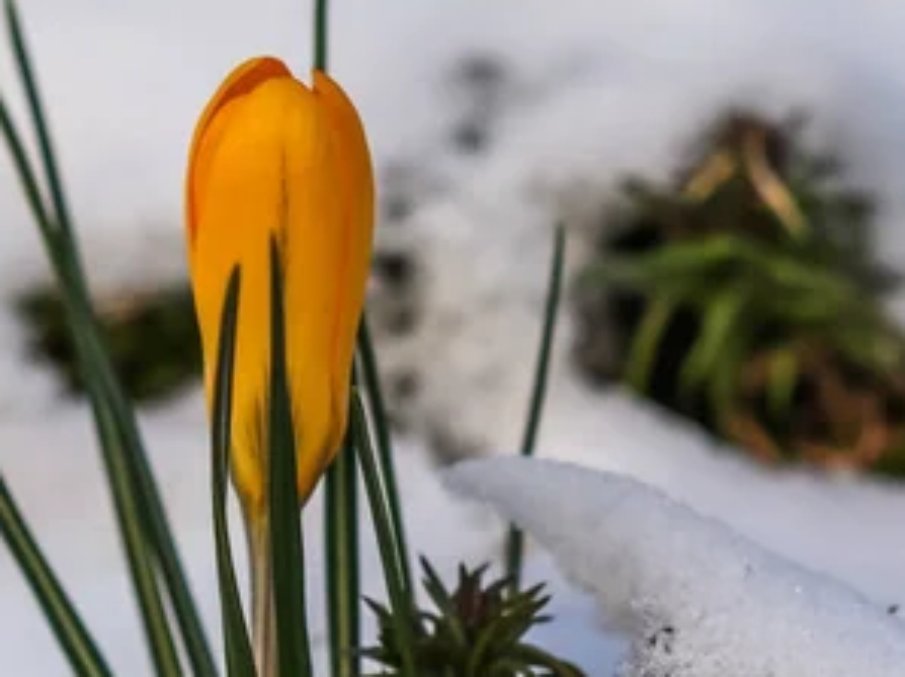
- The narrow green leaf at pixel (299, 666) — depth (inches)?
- Estimated at 7.8 in.
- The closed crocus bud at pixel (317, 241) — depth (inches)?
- Estimated at 7.6 in.
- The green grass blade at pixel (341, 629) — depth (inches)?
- Estimated at 9.1 in.
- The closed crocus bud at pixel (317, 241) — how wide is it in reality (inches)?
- Close to 0.5 in.
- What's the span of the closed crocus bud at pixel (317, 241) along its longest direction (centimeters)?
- That's around 3.1 cm.
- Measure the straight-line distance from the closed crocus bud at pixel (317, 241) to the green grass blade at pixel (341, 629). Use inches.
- About 1.9 in apart.
